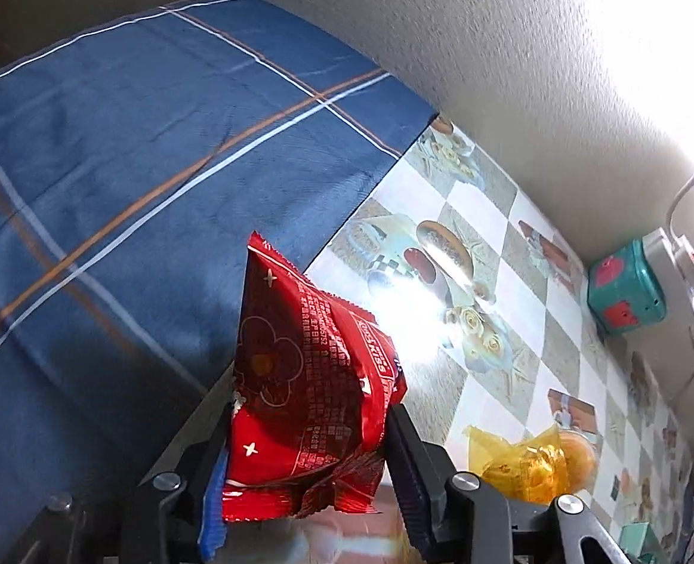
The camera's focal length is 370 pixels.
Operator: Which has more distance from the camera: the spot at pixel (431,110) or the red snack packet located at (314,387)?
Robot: spot at pixel (431,110)
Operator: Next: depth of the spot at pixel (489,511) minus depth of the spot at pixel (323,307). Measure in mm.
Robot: -48
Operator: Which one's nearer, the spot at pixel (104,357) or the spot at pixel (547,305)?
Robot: spot at pixel (104,357)
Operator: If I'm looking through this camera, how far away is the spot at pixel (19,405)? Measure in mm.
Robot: 92
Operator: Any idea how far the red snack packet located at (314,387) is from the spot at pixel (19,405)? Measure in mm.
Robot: 117
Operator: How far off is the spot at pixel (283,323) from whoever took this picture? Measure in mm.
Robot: 107
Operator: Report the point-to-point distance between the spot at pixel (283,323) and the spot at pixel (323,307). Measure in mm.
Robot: 13
